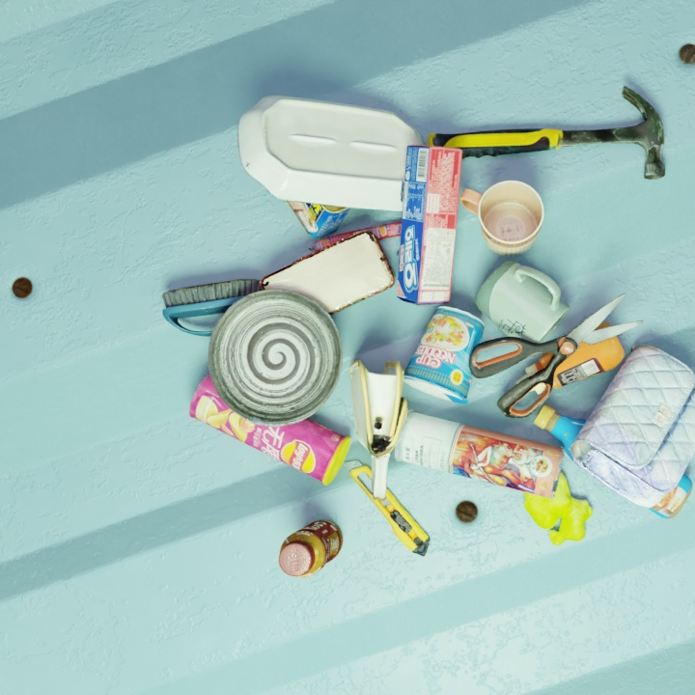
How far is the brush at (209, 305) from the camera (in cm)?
121.7
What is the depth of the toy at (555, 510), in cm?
118.3
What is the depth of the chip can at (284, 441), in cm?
119.2
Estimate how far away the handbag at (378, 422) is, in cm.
114.0
